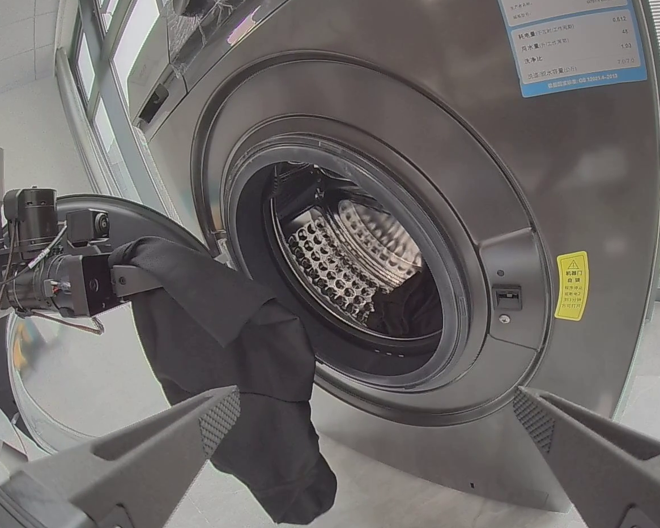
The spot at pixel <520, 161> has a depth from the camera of 13.7 cm.
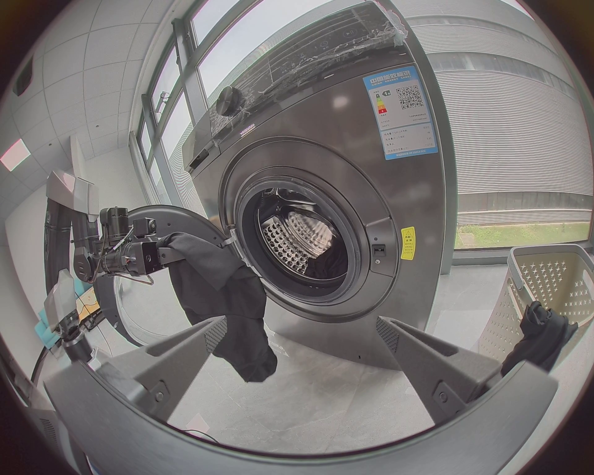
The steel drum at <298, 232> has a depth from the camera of 64.2 cm.
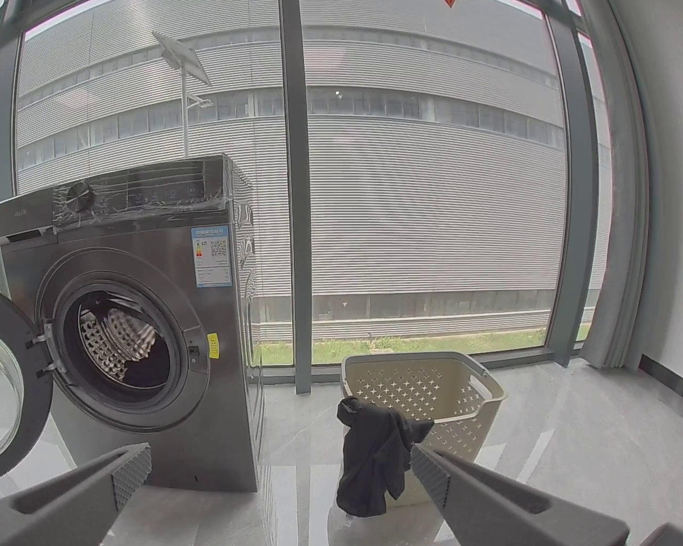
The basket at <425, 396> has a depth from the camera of 80.7 cm.
